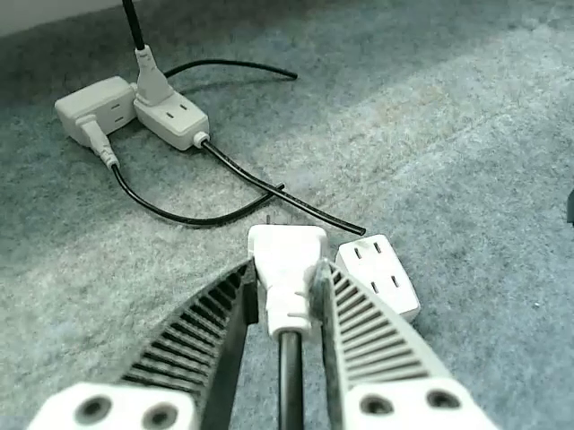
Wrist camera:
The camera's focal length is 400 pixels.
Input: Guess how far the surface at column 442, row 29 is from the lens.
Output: 40.0 centimetres
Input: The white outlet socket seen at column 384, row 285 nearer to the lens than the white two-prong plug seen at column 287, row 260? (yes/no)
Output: no
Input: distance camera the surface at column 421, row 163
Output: 29.3 centimetres
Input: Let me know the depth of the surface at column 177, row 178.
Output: 26.6 centimetres
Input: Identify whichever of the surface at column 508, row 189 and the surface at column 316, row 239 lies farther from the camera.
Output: the surface at column 508, row 189
